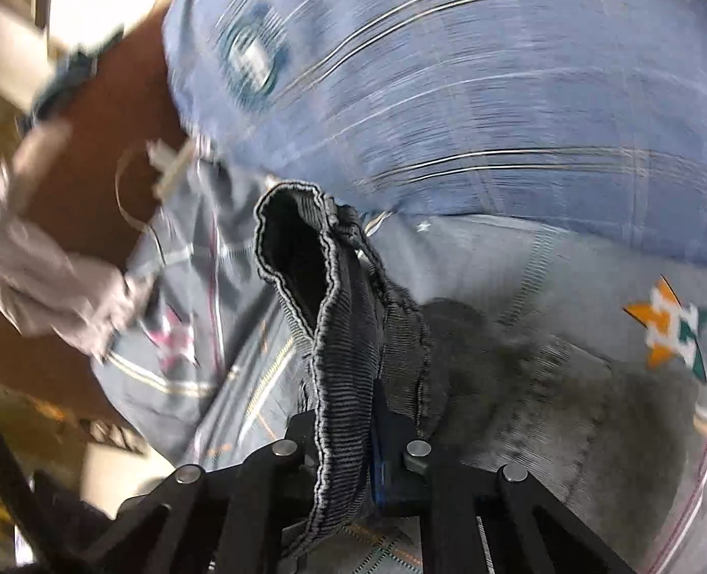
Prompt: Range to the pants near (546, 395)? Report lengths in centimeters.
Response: 18.1 centimeters

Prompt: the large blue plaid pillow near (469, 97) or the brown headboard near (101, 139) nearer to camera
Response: the large blue plaid pillow

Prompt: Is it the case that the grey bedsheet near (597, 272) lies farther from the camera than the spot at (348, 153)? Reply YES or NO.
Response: NO

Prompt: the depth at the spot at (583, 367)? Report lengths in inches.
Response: 6.9 inches

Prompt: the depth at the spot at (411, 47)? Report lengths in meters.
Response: 0.208 meters

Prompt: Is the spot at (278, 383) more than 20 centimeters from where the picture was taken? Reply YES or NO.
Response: YES

